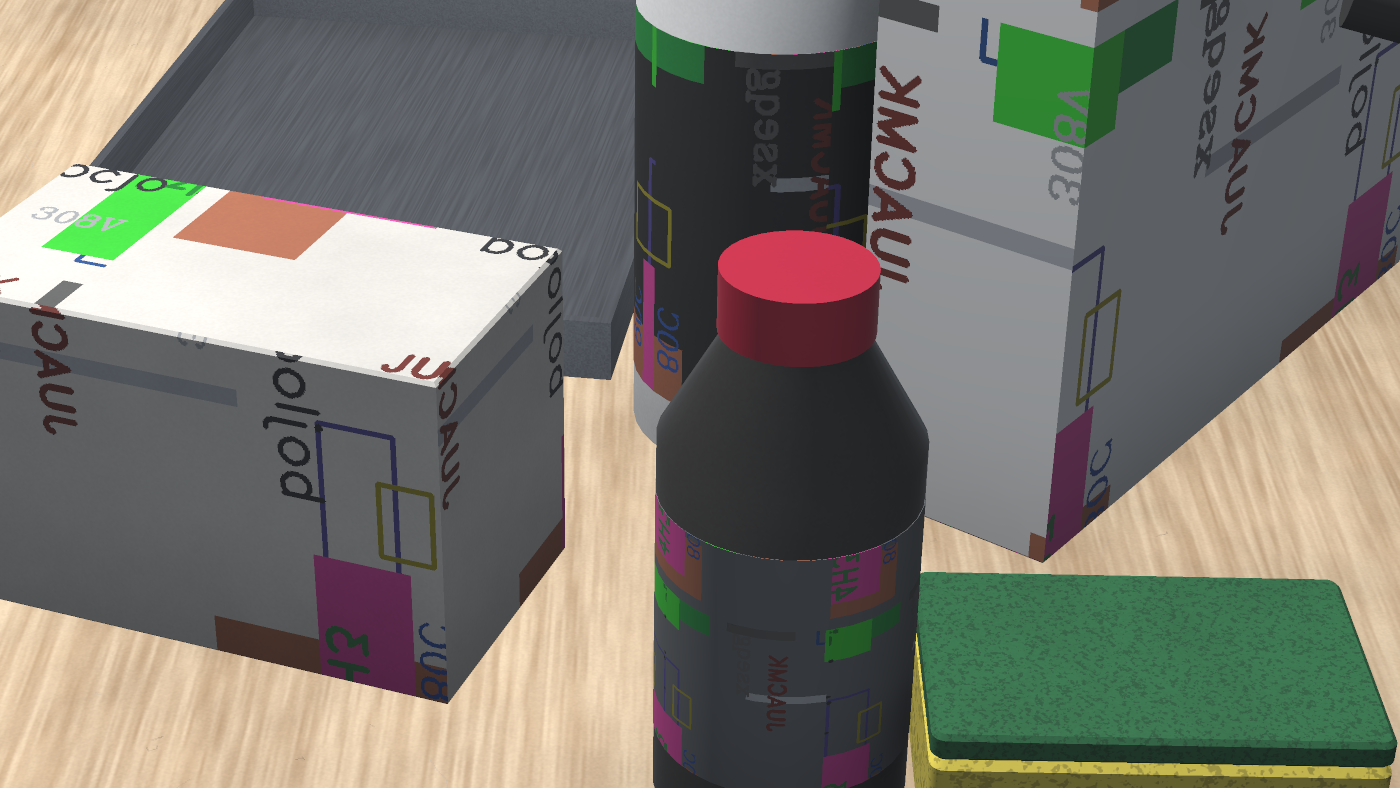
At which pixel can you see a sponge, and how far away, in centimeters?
[1142,684], 50.7 centimeters

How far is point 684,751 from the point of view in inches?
20.04

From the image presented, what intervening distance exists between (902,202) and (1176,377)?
0.094 meters

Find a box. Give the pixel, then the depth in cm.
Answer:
(277, 426), 53.2 cm

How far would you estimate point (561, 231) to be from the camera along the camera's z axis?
29.45 inches

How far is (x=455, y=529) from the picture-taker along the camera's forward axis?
1.764 ft

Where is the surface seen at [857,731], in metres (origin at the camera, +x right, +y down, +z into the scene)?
(0.031, 0.065, 0.501)

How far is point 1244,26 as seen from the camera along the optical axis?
1.972 ft

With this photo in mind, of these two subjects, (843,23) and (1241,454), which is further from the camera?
(1241,454)

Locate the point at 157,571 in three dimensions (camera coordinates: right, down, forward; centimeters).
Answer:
(-11.8, 3.9, 56.3)

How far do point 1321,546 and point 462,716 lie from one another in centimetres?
21.1

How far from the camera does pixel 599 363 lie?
676 mm

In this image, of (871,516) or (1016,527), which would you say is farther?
(1016,527)

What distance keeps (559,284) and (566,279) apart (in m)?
0.152

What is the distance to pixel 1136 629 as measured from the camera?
524 mm

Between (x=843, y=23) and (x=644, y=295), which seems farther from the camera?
(x=644, y=295)

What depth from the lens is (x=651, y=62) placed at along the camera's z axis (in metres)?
0.602

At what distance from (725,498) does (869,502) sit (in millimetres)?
26

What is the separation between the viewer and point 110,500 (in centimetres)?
55.8
